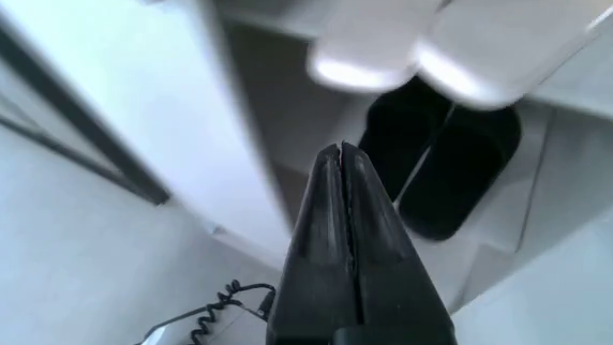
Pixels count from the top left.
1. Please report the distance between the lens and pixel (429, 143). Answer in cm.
That's 49.9 cm.
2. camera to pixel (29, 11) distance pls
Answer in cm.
Approximately 35.9 cm.
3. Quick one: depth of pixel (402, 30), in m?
I'd estimate 0.284 m.
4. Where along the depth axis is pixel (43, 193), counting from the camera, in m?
It's roughly 1.113 m from the lens.
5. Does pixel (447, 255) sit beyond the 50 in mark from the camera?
nope
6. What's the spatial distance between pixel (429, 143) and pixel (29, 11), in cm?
They're about 49.2 cm apart.
